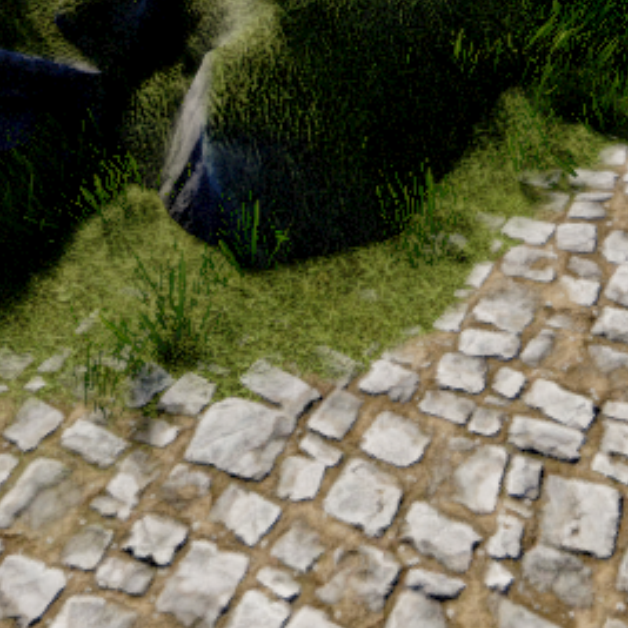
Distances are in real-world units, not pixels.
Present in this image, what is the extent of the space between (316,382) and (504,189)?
6.77ft

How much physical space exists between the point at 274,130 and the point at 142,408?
1.98 metres

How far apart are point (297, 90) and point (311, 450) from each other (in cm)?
257

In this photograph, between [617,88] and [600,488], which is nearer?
[600,488]

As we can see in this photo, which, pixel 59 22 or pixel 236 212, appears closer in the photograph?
pixel 236 212

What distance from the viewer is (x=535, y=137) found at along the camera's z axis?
5585 millimetres

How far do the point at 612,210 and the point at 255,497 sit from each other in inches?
112

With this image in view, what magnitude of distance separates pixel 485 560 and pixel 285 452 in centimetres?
113

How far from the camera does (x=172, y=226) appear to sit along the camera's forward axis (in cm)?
551

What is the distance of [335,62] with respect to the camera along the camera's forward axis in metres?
5.46

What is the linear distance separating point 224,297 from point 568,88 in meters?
3.26

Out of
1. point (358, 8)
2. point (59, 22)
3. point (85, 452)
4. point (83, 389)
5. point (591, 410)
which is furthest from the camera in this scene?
point (59, 22)

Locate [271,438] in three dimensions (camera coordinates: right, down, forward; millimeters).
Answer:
(-190, 597, 4195)

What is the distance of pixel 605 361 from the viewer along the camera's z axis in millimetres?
4113

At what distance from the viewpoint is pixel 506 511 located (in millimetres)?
3673

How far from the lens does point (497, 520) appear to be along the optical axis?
3654mm

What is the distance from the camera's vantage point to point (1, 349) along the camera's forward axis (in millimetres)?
4988

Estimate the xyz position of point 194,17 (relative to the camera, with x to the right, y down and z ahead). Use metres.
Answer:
(-1.03, -2.54, 6.25)

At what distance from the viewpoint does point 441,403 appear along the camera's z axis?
4.13 m

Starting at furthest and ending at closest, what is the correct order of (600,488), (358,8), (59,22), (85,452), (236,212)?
1. (59,22)
2. (358,8)
3. (236,212)
4. (85,452)
5. (600,488)

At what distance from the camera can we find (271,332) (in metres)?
4.69

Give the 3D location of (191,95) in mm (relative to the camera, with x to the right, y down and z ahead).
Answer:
(-896, -1626, 5513)

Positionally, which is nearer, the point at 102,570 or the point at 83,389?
the point at 102,570
